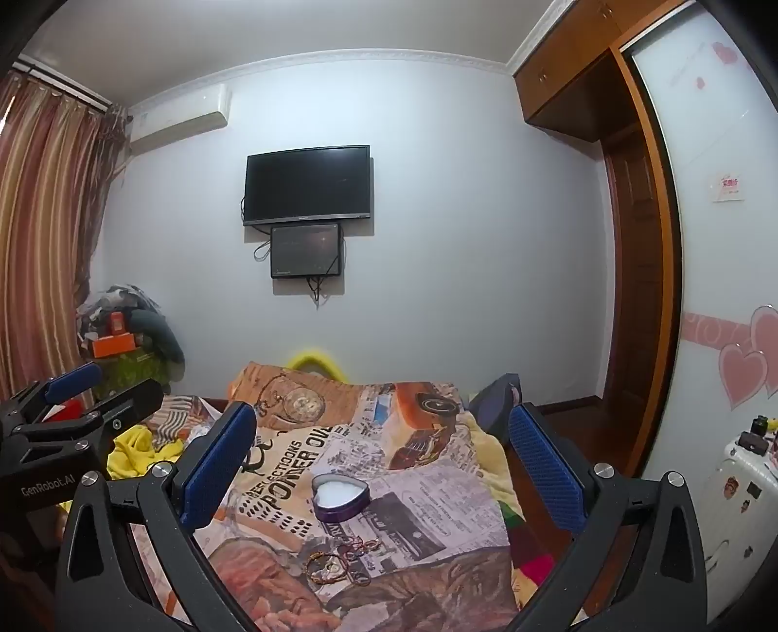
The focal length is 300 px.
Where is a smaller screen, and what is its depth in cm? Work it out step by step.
Pixel: (307, 252)
Endpoints: (304, 224), (306, 276)
Size in the image = √((306 - 304)² + (276 - 224)²) = 52 px
Physical size ≈ 28.5 cm
Distance from the camera = focal length · physical size / size in the image = 300 · 28.5 / 52 = 164.4 cm
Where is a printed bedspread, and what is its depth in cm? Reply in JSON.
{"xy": [438, 486], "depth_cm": 47.5}
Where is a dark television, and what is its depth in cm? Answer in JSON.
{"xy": [308, 185], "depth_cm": 151.4}
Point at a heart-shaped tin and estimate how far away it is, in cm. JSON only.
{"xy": [341, 496], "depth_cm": 43.8}
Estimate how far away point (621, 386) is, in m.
1.545
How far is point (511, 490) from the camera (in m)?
0.572
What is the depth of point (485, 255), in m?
1.671
